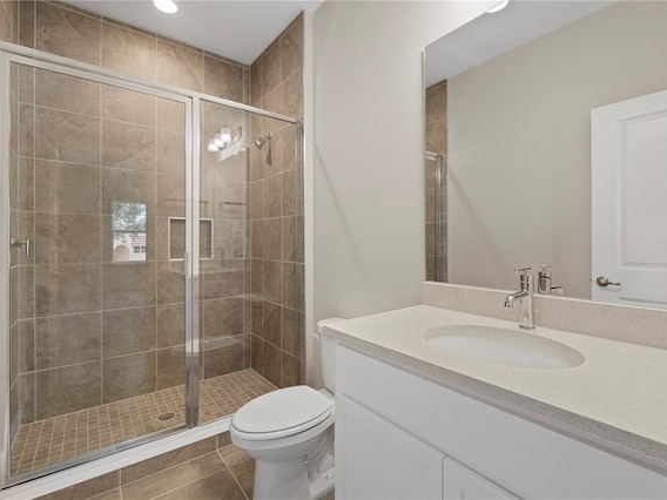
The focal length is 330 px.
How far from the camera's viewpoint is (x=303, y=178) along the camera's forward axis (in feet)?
7.08

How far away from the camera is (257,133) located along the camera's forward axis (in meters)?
2.26

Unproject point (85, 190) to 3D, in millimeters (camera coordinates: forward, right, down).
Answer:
(1903, -1379, -330)

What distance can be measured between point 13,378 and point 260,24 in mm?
2424

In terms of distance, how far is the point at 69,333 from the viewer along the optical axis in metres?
1.93

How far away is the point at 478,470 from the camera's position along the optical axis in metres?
0.66

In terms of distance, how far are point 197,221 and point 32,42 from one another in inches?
55.8

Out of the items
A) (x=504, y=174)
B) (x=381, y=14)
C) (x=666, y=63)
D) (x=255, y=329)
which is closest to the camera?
(x=666, y=63)

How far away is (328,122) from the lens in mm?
2026

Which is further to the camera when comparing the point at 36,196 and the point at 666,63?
the point at 36,196

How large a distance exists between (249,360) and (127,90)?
1.84 meters

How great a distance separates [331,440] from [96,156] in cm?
200

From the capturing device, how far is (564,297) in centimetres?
102

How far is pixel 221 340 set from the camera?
226 centimetres

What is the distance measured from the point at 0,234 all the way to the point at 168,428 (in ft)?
4.06

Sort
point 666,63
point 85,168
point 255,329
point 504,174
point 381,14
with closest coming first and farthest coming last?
point 666,63 → point 504,174 → point 381,14 → point 85,168 → point 255,329

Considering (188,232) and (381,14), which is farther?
(188,232)

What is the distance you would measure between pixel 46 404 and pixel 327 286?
1640 millimetres

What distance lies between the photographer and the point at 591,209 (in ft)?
3.16

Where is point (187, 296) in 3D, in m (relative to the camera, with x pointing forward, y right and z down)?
(1.99, -0.86, 0.27)

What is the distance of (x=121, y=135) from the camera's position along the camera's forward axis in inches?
79.0

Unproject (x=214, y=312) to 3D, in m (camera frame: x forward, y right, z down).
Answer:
(2.21, -0.78, 0.41)

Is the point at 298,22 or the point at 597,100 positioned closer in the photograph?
the point at 597,100
